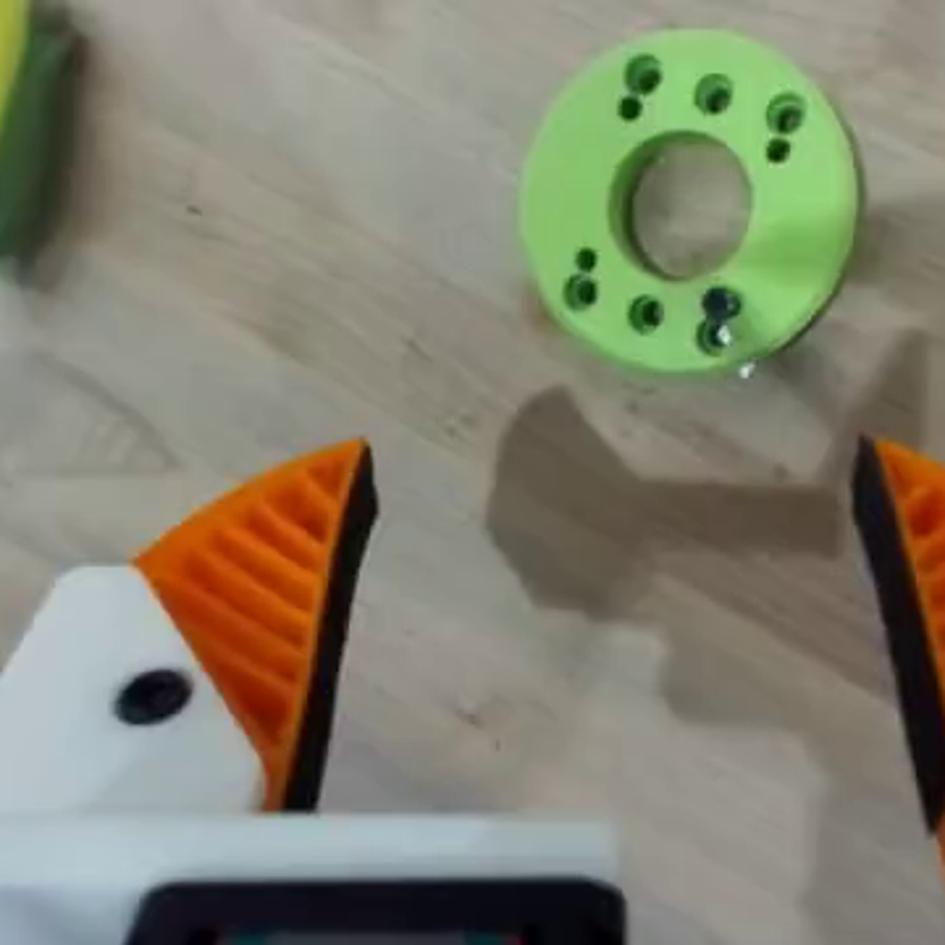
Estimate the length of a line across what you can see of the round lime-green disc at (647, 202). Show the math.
Physical size ≈ 9.0 cm
Endpoints: (521, 202), (859, 202)
Apparent size = 859 − 521 = 338 px
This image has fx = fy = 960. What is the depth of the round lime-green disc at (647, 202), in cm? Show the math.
Distance from the camera = focal length × physical size / apparent size = 960 × 9.0 / 338 = 25.6 cm
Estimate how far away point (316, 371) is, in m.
0.30
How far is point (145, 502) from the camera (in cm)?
32.5
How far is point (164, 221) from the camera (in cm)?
31.1
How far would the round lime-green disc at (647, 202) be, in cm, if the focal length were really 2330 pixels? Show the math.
Distance from the camera = focal length × physical size / apparent size = 2330 × 9.0 / 338 = 62.0 cm
